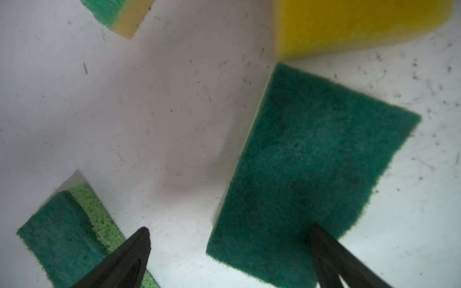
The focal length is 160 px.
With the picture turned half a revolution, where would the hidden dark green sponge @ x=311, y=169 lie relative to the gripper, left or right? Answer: Left.
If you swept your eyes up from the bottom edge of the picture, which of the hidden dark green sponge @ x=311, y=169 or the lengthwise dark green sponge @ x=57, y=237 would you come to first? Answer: The lengthwise dark green sponge.
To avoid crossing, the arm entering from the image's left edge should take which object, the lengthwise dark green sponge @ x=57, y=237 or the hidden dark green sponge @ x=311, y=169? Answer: The lengthwise dark green sponge.
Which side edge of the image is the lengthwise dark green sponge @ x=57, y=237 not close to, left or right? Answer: Right.
